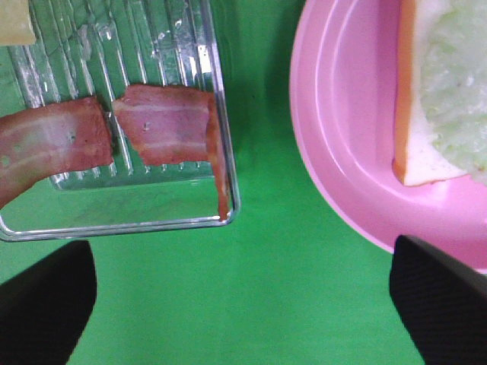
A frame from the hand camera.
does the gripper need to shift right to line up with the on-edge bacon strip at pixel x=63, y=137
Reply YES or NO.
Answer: NO
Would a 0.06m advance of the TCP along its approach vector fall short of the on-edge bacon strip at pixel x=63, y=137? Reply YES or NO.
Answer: YES
